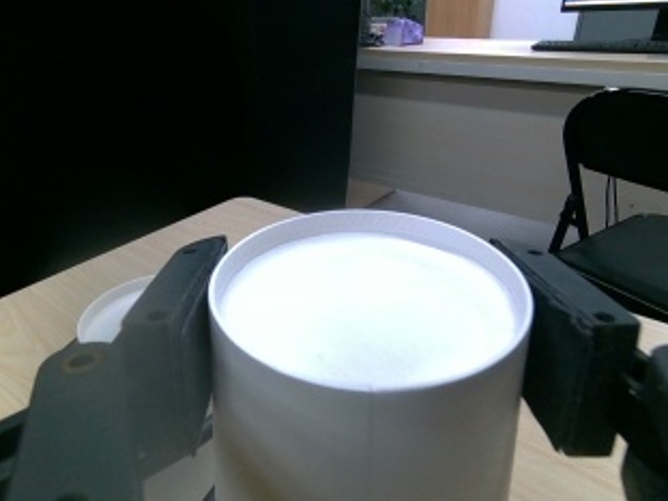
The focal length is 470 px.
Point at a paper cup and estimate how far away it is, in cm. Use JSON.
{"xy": [370, 306], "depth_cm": 8.5}
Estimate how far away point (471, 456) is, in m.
0.070
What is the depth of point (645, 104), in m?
0.716
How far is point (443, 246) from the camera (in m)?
0.101
